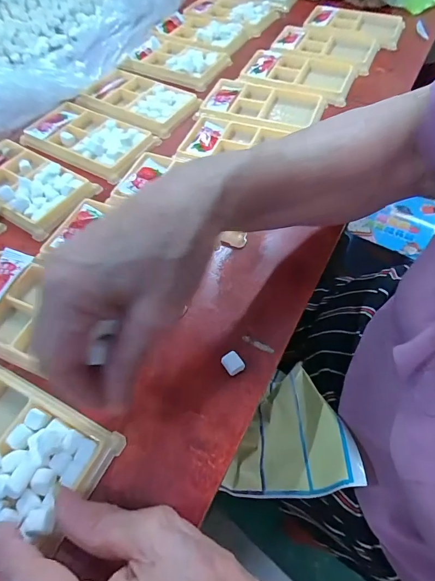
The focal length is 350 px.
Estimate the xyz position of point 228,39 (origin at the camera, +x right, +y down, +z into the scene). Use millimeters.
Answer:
(15, -345, 480)

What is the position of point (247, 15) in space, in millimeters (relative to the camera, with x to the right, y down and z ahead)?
(45, -403, 512)

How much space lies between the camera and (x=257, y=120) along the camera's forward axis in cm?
37.6

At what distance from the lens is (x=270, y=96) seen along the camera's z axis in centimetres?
40.5

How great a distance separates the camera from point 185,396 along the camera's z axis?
23.4 centimetres

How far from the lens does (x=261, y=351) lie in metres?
0.249

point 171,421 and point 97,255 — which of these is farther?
point 171,421

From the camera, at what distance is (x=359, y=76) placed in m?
0.447

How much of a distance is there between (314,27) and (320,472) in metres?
0.565

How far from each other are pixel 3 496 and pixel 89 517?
6.4 centimetres

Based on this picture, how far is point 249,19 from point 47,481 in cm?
60.9

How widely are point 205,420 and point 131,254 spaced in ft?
0.425

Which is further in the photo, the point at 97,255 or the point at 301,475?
the point at 301,475

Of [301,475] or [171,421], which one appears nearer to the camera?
[171,421]

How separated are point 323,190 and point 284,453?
226 mm

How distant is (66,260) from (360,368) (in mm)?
272

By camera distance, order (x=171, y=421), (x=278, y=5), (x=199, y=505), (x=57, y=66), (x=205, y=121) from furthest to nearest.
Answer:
(x=278, y=5) > (x=57, y=66) > (x=205, y=121) > (x=171, y=421) > (x=199, y=505)

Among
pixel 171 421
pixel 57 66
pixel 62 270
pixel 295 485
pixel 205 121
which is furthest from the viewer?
pixel 57 66

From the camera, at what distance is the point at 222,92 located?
16.16 inches

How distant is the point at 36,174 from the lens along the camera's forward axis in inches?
13.46

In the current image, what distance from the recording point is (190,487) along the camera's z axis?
0.204 metres

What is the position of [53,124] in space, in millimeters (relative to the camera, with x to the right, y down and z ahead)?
(-177, -180, 379)

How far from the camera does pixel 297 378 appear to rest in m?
0.357
